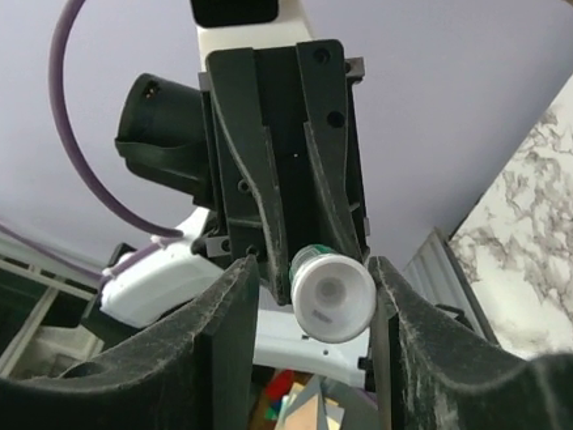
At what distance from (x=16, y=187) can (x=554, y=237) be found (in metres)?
0.734

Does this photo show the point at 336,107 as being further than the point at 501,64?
No

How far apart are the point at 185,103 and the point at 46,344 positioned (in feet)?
8.564

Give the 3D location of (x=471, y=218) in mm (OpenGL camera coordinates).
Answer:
(269, -6, -725)

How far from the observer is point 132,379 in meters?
0.066

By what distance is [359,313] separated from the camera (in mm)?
120

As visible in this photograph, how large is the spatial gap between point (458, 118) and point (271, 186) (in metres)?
0.592

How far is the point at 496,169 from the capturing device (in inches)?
29.56

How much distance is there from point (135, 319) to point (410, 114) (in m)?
0.452

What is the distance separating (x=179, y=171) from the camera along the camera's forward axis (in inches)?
12.91

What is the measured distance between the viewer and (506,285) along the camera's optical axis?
0.596 m

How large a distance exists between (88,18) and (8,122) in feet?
0.629

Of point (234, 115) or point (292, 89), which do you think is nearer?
point (234, 115)

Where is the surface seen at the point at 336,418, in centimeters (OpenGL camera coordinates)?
(8.5, -34.2, -86.3)

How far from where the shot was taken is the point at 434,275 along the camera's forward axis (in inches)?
29.89

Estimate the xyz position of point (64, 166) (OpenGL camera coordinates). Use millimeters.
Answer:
(-318, 70, -765)

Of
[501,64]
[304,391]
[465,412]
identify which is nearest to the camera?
[465,412]

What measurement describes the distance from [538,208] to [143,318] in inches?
18.23

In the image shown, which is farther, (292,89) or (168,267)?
(168,267)

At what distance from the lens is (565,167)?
0.576 meters

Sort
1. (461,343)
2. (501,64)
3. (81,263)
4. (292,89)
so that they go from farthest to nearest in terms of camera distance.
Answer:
(81,263)
(501,64)
(292,89)
(461,343)

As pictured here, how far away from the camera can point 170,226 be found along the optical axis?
0.809m

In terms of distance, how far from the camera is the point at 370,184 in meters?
0.777
